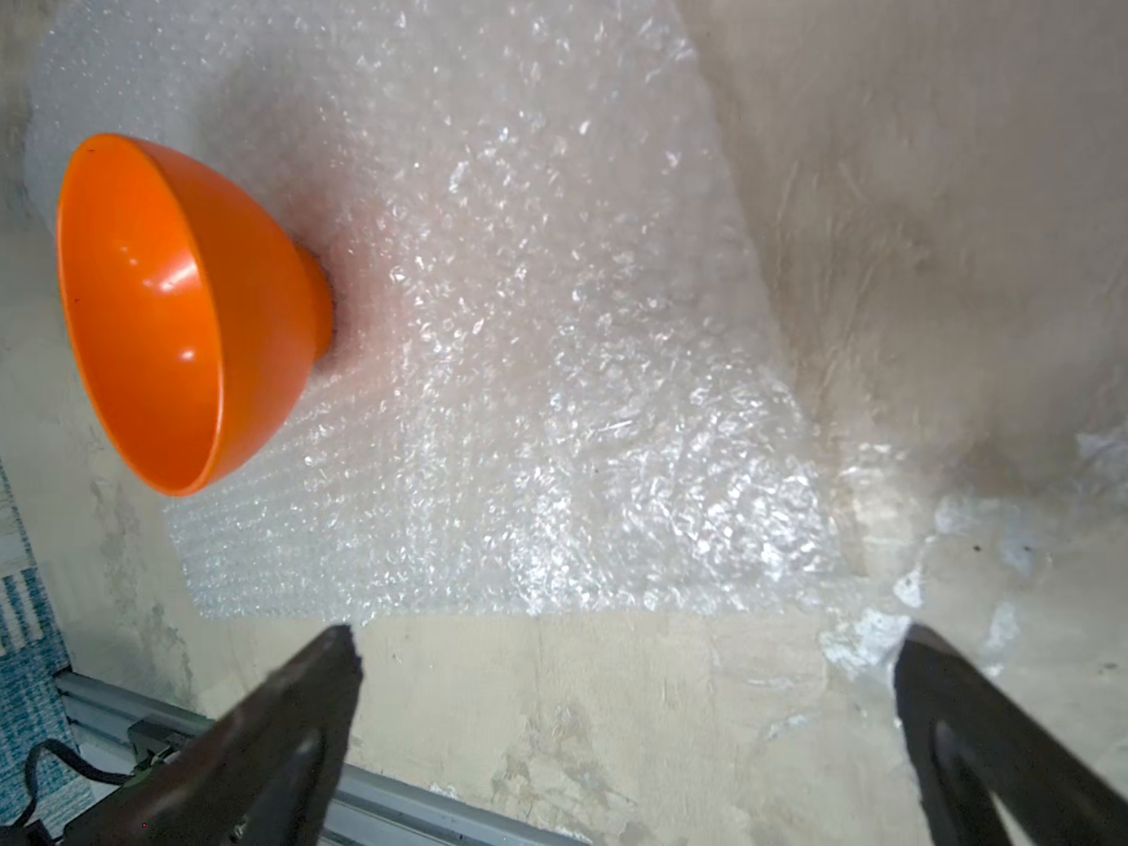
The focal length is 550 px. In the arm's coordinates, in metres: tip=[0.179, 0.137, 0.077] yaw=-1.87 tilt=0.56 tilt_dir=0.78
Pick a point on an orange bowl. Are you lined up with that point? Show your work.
Orange bowl: at (140, 219)
Where the gripper would land: (750, 501)
Error right in the picture ≈ -0.229 m
Error up in the picture ≈ 0.073 m
Picture right, in the arm's axes = (cos(yaw), sin(yaw)) = (cos(-1.87), sin(-1.87)) = (-0.295, -0.956)
Picture up, in the arm's axes = (-sin(yaw), cos(yaw)) = (0.956, -0.295)
Move = error right × picture right + error up × picture up = -0.229 × (-0.295, -0.956) + 0.073 × (0.956, -0.295) = (0.137, 0.197) m
Target = tip + move = (0.179, 0.137) + (0.137, 0.197) = (0.316, 0.334) m
Length of the move = √(0.137² + 0.197²) = 0.240 m
Lined up (within 0.02 m)? 0.240 ≥ 0.02, so no
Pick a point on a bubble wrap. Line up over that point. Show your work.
Bubble wrap: at (406, 42)
Where the gripper would land: (750, 501)
Error right in the picture ≈ -0.120 m
Error up in the picture ≈ 0.125 m
Picture right, in the arm's axes = (cos(yaw), sin(yaw)) = (cos(-1.87), sin(-1.87)) = (-0.295, -0.956)
Picture up, in the arm's axes = (-sin(yaw), cos(yaw)) = (0.956, -0.295)
Move = error right × picture right + error up × picture up = -0.120 × (-0.295, -0.956) + 0.125 × (0.956, -0.295) = (0.155, 0.078) m
Target = tip + move = (0.179, 0.137) + (0.155, 0.078) = (0.334, 0.215) m
Length of the move = √(0.155² + 0.078²) = 0.174 m
Lined up to begin with (within 0.02 m)? 0.174 ≥ 0.02, so no
